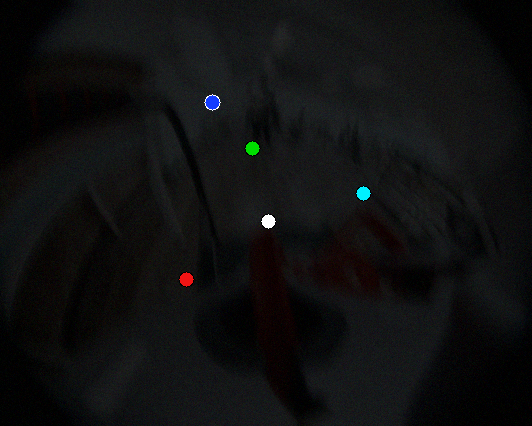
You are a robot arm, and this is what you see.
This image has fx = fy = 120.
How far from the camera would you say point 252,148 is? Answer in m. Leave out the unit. 2.76
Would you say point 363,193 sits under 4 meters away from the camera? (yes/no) Yes.
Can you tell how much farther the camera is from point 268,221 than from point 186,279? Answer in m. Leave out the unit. 0.47
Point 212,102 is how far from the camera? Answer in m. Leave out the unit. 2.73
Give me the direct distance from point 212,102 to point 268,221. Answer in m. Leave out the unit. 3.91
